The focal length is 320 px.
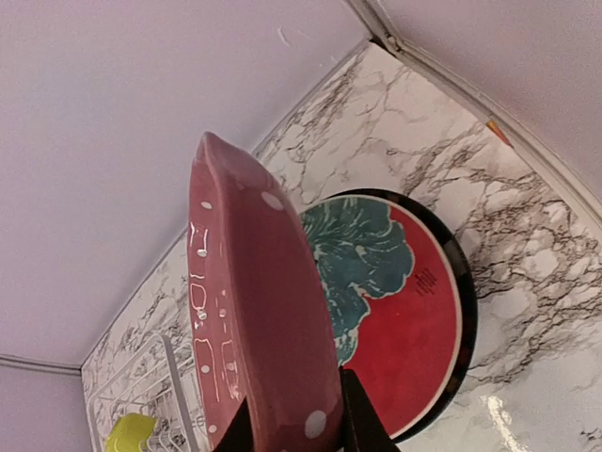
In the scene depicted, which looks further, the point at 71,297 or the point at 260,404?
the point at 71,297

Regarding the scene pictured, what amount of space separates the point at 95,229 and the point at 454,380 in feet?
1.842

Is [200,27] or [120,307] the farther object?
[120,307]

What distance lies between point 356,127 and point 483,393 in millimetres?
312

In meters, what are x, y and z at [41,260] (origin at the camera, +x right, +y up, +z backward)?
(-0.481, -0.071, -0.491)

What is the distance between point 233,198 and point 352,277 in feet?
0.673

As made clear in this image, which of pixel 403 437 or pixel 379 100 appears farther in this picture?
pixel 379 100

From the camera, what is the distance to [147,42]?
325mm

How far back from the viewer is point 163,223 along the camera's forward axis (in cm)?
55.0

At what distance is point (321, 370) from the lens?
6.8 cm

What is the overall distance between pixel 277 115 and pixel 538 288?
0.407 m

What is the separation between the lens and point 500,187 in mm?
248

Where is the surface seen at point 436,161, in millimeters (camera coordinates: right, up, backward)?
(142, 61, -296)

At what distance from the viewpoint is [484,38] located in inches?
8.60

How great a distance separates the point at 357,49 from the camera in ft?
1.380

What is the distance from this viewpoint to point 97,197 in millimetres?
456

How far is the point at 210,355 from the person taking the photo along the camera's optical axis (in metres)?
0.173

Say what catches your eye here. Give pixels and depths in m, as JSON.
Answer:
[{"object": "red dotted plate", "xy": [249, 320], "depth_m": 0.068}]
